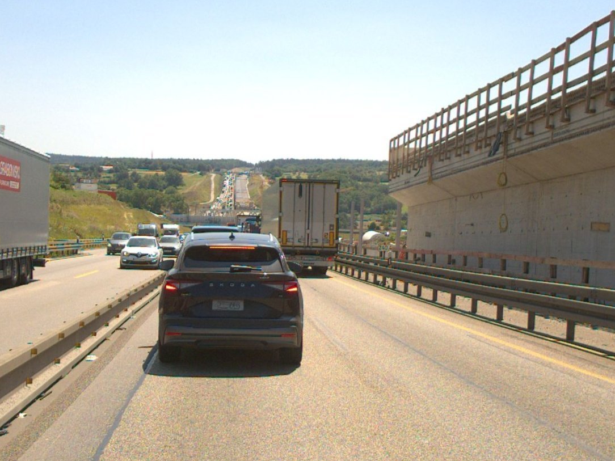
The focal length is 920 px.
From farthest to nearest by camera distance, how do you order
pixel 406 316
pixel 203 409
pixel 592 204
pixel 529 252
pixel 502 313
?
1. pixel 529 252
2. pixel 592 204
3. pixel 502 313
4. pixel 406 316
5. pixel 203 409

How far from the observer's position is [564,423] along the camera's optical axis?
26.5 feet

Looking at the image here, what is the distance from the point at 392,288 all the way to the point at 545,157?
7130 millimetres

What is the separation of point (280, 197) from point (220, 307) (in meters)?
28.6

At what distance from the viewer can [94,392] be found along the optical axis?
9.17 meters

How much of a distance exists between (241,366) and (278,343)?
35.3 inches

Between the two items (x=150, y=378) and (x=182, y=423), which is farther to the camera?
(x=150, y=378)

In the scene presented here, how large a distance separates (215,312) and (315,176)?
96.4 feet

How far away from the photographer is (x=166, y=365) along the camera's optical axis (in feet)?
36.6

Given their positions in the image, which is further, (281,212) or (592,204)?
(281,212)

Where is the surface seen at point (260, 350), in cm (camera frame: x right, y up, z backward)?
(-54, -132, -1055)

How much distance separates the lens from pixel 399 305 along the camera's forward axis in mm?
22818

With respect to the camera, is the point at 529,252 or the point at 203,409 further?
the point at 529,252

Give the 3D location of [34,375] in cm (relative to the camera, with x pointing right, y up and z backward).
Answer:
(-266, -135, -873)

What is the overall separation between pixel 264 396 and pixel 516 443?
2766mm

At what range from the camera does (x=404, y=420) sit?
26.1 ft

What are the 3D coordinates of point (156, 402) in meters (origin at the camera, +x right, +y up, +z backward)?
(-1.44, -1.57, -8.67)

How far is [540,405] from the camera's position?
894cm

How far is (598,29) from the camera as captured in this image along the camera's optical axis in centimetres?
2193

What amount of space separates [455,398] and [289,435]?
2612mm

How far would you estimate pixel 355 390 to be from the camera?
31.2 feet

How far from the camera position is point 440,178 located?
3719cm

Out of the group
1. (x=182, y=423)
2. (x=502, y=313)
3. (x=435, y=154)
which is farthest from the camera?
(x=435, y=154)
